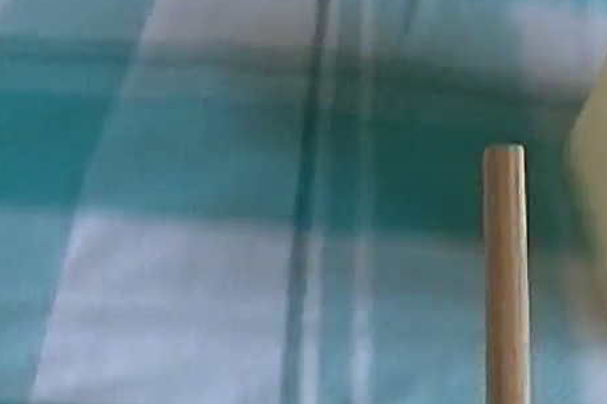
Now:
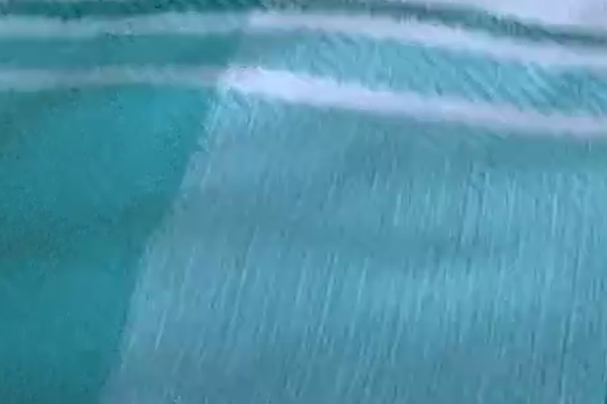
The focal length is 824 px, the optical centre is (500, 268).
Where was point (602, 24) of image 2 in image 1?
out of view
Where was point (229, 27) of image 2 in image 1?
out of view
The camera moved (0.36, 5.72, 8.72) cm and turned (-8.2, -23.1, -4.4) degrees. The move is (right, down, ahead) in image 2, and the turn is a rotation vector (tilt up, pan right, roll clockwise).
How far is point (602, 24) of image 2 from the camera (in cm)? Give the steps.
Same point in image 1: out of view, so can't triangulate
Depth by eye ~ 16.5 cm
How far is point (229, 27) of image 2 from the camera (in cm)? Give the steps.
Same point in image 1: out of view, so can't triangulate
Depth by eye ~ 15.7 cm
